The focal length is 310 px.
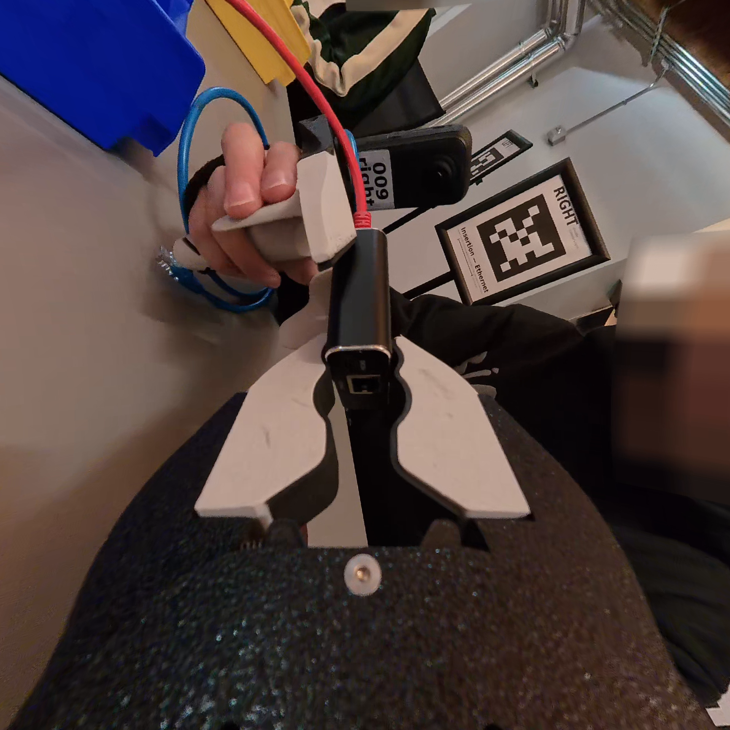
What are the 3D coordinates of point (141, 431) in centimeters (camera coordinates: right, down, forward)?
(-12.9, 3.9, 17.7)

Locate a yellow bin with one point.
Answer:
[257, 38]

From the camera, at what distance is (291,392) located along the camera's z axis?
93 millimetres

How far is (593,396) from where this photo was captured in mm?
373

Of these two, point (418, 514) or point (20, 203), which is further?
point (20, 203)

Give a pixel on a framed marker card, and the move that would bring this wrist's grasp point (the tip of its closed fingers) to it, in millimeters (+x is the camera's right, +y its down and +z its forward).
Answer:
(521,233), offset (368, -299, 577)

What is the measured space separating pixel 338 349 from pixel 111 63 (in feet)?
0.732

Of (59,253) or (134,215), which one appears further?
(134,215)

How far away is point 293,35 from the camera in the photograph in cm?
50.9

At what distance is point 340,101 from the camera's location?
83.7 centimetres

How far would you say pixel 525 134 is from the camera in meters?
2.941

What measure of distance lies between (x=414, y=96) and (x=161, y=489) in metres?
1.318

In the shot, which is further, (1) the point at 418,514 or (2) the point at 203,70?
(2) the point at 203,70

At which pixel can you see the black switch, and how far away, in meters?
(359, 300), 0.108 meters

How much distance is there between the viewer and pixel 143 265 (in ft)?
0.703

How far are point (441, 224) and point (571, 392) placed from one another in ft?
1.879

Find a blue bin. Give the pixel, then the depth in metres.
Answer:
(91, 67), 0.173 metres

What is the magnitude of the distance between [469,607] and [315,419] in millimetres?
52

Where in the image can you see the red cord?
(316, 91)

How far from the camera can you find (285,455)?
0.073m

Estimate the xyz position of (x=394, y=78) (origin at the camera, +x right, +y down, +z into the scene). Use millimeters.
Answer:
(84, -805, 859)

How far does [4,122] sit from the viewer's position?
16.9 centimetres
